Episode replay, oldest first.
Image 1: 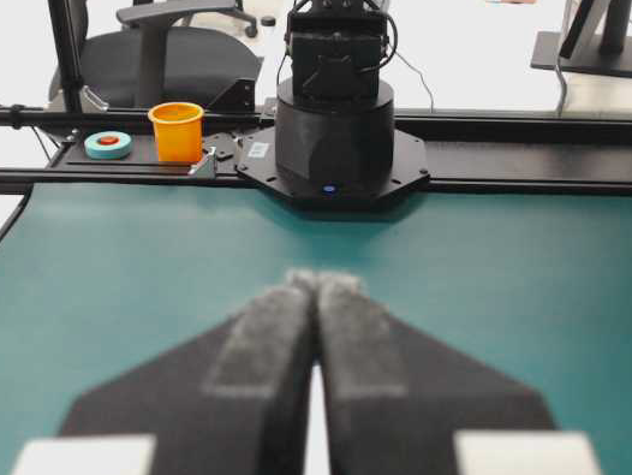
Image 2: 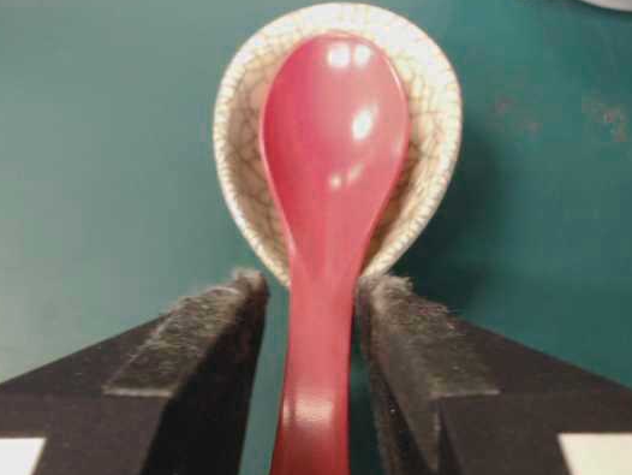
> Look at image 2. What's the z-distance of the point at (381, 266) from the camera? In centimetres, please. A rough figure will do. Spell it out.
eighteen centimetres
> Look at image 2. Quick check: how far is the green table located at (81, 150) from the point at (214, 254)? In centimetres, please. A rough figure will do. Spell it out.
five centimetres
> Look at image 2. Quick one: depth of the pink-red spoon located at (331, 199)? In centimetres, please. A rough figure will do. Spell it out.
nineteen centimetres
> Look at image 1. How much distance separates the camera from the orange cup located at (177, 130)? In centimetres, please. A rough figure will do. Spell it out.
eighty-seven centimetres
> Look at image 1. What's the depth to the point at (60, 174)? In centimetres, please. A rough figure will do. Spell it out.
eighty-six centimetres
